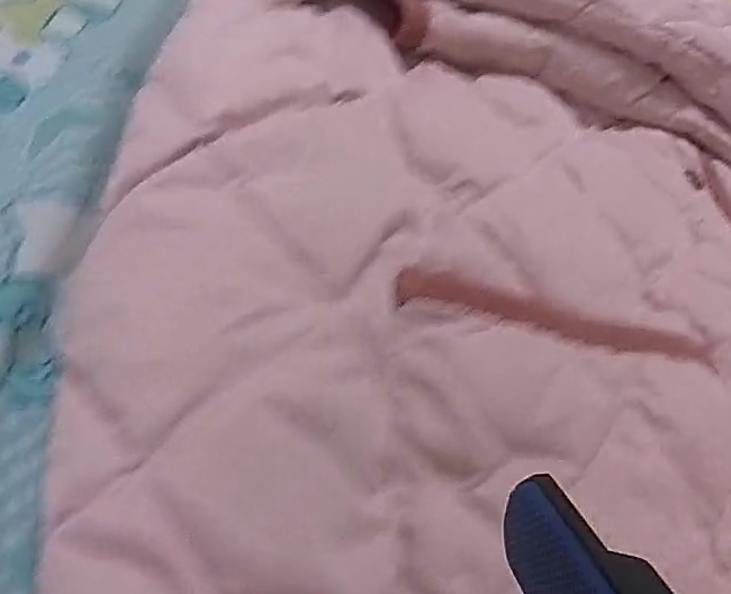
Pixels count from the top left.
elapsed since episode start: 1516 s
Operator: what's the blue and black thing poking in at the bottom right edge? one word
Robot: Gripper
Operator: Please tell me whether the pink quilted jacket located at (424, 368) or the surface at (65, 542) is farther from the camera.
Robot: The pink quilted jacket located at (424, 368).
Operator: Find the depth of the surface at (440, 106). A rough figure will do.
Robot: 27 centimeters.
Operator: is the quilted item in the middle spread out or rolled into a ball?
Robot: Spread out
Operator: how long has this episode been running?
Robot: It has been running for 1516 s.
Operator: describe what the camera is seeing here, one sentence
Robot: A pink quilted garment with a reddish-brown trim strip lies on a teal patterned cloth, with a blue and black gripper tip at the lower right.
